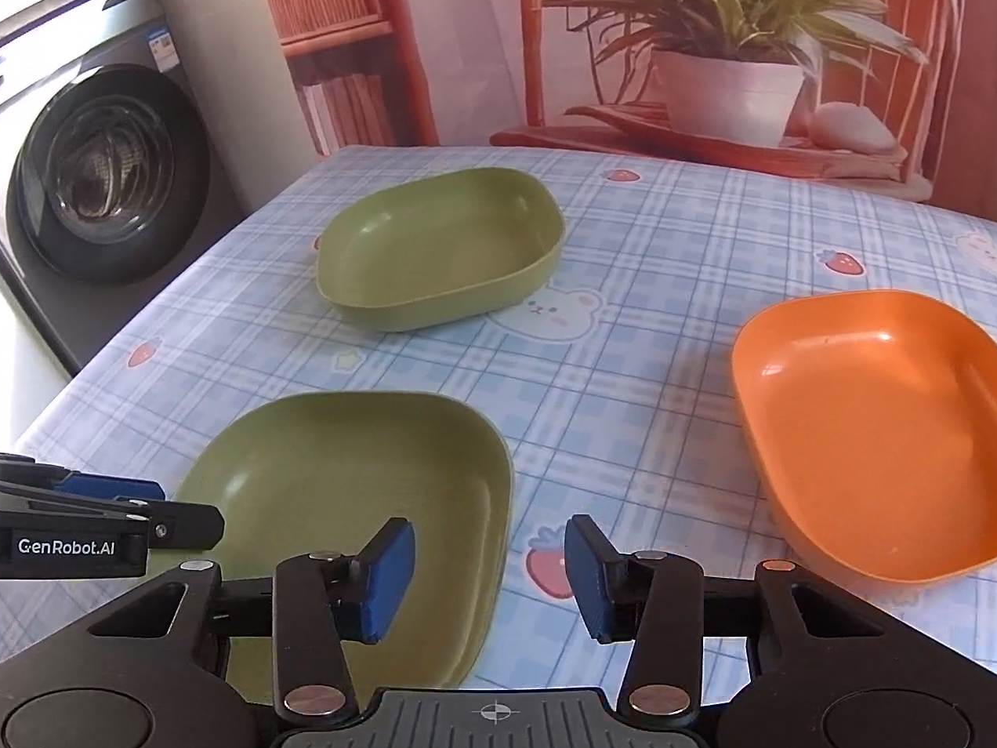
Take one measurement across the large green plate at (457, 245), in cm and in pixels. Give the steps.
True size ≈ 15.2 cm
Opposite edges: (318, 279), (563, 218)
Apparent size = √((563 - 318)² + (279 - 218)²) = 252 px
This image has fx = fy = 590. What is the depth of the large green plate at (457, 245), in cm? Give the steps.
Distance from the camera = focal length · true size / apparent size = 590 · 15.2 / 252 = 35.6 cm
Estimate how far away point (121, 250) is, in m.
1.091
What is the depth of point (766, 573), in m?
0.084
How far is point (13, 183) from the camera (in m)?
0.820
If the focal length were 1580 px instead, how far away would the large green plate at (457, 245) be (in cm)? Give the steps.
Distance from the camera = focal length · true size / apparent size = 1580 · 15.2 / 252 = 95.3 cm
